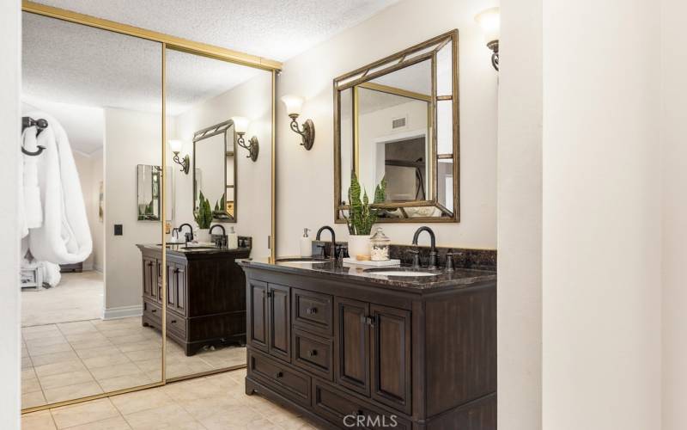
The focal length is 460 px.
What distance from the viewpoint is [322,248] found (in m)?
3.40

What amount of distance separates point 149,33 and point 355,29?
58.3 inches

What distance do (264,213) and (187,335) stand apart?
1.16 meters

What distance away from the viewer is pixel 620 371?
953 millimetres

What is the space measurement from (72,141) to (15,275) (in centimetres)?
293

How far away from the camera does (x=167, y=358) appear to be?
134 inches

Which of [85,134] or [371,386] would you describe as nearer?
[371,386]

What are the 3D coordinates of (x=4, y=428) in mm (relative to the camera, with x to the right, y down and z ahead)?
(-303, 191, 411)

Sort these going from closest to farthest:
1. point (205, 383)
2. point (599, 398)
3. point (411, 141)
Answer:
1. point (599, 398)
2. point (411, 141)
3. point (205, 383)

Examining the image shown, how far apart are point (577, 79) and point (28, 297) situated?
317 centimetres

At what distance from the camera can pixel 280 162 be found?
4016 mm

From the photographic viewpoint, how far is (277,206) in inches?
159

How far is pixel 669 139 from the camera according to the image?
943 millimetres

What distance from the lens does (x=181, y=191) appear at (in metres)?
3.45

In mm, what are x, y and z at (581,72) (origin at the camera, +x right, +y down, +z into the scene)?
(517, -308, 999)

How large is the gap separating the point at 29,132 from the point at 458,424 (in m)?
2.84

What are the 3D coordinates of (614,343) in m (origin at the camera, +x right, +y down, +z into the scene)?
(0.56, 0.27, 0.96)

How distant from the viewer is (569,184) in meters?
1.02

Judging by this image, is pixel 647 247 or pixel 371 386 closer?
pixel 647 247

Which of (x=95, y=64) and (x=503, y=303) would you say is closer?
(x=503, y=303)

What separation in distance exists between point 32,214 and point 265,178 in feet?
5.80

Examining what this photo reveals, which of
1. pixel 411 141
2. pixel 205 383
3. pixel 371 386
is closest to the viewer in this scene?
pixel 371 386

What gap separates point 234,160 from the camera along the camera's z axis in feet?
12.5
